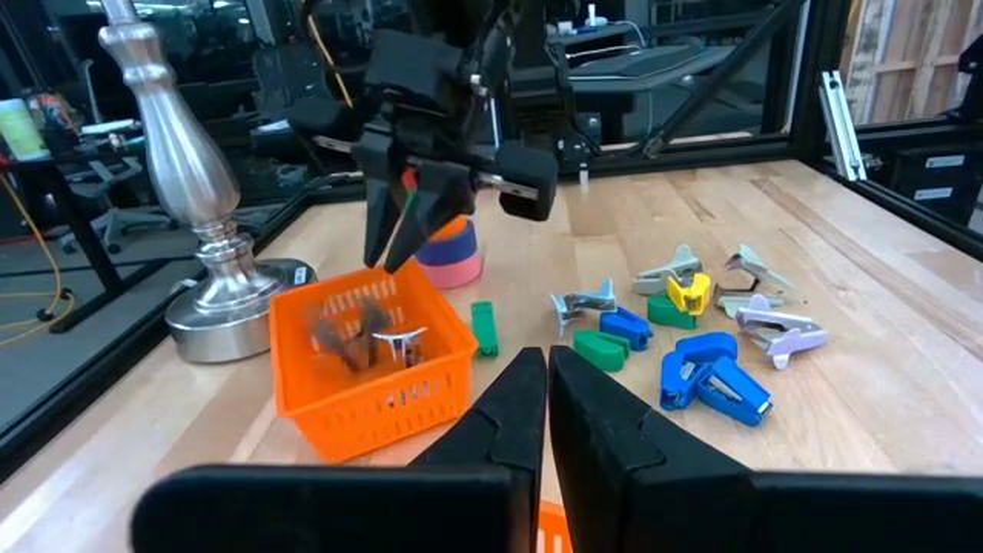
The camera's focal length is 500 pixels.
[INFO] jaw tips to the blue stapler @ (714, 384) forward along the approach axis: 15.8 cm
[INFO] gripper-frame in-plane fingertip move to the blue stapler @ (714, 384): right 11.8 cm, down 10.1 cm
